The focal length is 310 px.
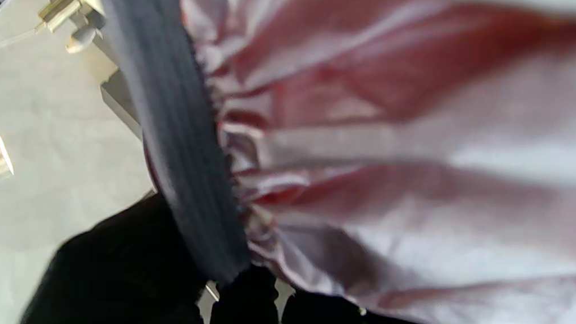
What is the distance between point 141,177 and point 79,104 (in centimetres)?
28.8

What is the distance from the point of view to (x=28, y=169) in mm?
603

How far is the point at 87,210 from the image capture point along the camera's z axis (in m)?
0.544

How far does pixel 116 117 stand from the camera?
0.657 m

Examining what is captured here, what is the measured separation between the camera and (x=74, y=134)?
0.641 metres

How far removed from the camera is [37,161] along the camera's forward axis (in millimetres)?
614

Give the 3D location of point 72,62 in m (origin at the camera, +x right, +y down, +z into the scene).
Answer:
(-0.554, -0.256, 0.757)

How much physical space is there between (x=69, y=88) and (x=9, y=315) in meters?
0.513

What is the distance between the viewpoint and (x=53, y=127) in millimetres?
660

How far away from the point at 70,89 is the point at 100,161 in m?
0.253

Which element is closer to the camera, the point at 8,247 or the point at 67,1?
the point at 8,247

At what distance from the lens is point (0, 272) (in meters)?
0.492

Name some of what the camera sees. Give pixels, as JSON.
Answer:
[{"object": "grey hem band", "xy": [180, 142]}]

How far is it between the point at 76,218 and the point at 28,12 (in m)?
0.679

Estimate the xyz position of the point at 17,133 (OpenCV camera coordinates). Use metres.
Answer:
(-0.625, -0.068, 0.657)

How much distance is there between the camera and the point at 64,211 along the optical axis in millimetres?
548

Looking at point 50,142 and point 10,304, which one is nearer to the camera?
point 10,304
